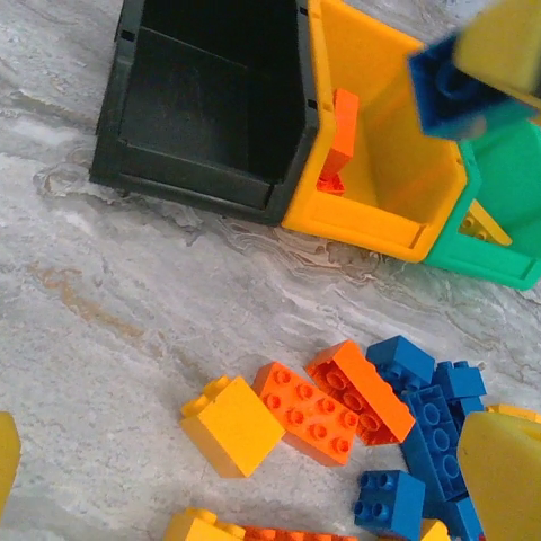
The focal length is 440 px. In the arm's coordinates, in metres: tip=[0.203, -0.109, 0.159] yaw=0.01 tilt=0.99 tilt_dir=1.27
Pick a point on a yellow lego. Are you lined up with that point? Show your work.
Yellow lego: at (480, 225)
Spot straight below the gripper: (111, 469)
Gap right in the image ~ 0.277 m
Gap up in the image ~ 0.192 m
Image right, in the arm's axes = (cos(yaw), sin(yaw)) = (cos(0.01), sin(0.01)) = (1.000, 0.010)
Image up, in the arm's axes = (-sin(yaw), cos(yaw)) = (-0.010, 1.000)
Move = gap right * image right + gap up * image up = 0.277 * (1.000, 0.010) + 0.192 * (-0.010, 1.000) = (0.275, 0.195) m
New position = tip + move = (0.203, -0.109) + (0.275, 0.195) = (0.478, 0.086) m
Distance to move = sqrt(0.275**2 + 0.195**2) = 0.337 m
Lined up (within 0.02 m)? 0.337 >= 0.02, so no
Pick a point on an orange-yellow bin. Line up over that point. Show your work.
Orange-yellow bin: at (379, 180)
Spot straight below the gripper: (111, 469)
Gap right in the image ~ 0.195 m
Gap up in the image ~ 0.229 m
Image right, in the arm's axes = (cos(yaw), sin(yaw)) = (cos(0.01), sin(0.01)) = (1.000, 0.010)
Image up, in the arm's axes = (-sin(yaw), cos(yaw)) = (-0.010, 1.000)
Move = gap right * image right + gap up * image up = 0.195 * (1.000, 0.010) + 0.229 * (-0.010, 1.000) = (0.193, 0.231) m
New position = tip + move = (0.203, -0.109) + (0.193, 0.231) = (0.396, 0.122) m
Distance to move = sqrt(0.193**2 + 0.231**2) = 0.301 m
Lined up to begin with (within 0.02 m)? 0.301 >= 0.02, so no
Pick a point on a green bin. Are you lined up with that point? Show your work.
Green bin: at (520, 203)
Spot straight below the gripper: (111, 469)
Gap right in the image ~ 0.316 m
Gap up in the image ~ 0.216 m
Image right, in the arm's axes = (cos(yaw), sin(yaw)) = (cos(0.01), sin(0.01)) = (1.000, 0.010)
Image up, in the arm's axes = (-sin(yaw), cos(yaw)) = (-0.010, 1.000)
Move = gap right * image right + gap up * image up = 0.316 * (1.000, 0.010) + 0.216 * (-0.010, 1.000) = (0.314, 0.219) m
New position = tip + move = (0.203, -0.109) + (0.314, 0.219) = (0.517, 0.110) m
Distance to move = sqrt(0.314**2 + 0.219**2) = 0.383 m
Lined up (within 0.02 m)? 0.383 >= 0.02, so no
